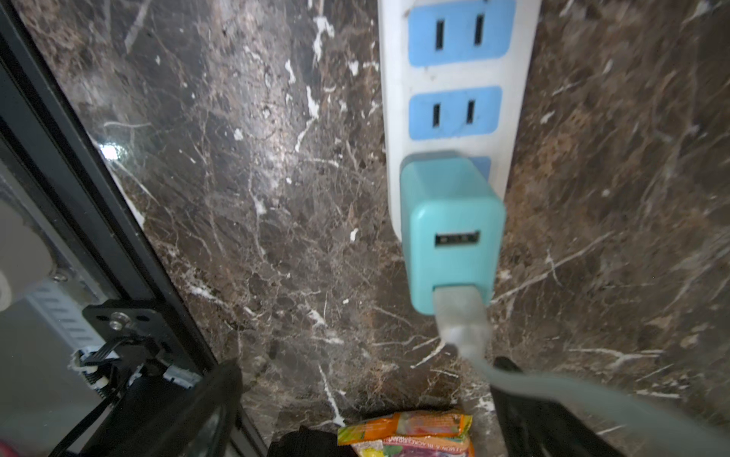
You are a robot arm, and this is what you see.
depth reading for the bright snack packet at [407, 431] (mm): 239
3D dist the bright snack packet at [407, 431] to the teal plug at [454, 233] (mm): 236
the teal plug at [454, 233]/the surface at [178, 334] farther from lens: surface at [178, 334]
the surface at [332, 69]/the surface at [302, 321] closer to camera: surface at [332, 69]
nearer of the surface at [171, 323] and the surface at [138, 160]: surface at [138, 160]
camera depth of the surface at [189, 419] (mm): 69
camera depth of the surface at [282, 238] (mm): 167
